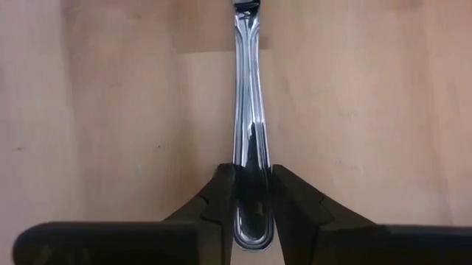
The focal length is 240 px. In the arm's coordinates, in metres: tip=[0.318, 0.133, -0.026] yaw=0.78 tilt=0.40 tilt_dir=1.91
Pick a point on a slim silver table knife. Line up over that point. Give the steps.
Slim silver table knife: at (253, 216)
Going straight down, the gripper lands at: (257, 174)
Gap right in the image ≈ -0.006 m
Gap up in the image ≈ -0.014 m
Image right, in the arm's axes = (cos(yaw), sin(yaw)) = (cos(0.78), sin(0.78)) = (0.711, 0.703)
Image up, in the arm's axes = (-sin(yaw), cos(yaw)) = (-0.703, 0.711)
Move = gap right × image right + gap up × image up = -0.006 × (0.711, 0.703) + (-0.014) × (-0.703, 0.711) = (0.006, -0.014) m
New position = tip + move = (0.318, 0.133) + (0.006, -0.014) = (0.324, 0.119) m
Distance to move = √(0.006² + (-0.014)²) = 0.015 m
Already lined up (within 0.02 m)? 0.015 < 0.02, so yes
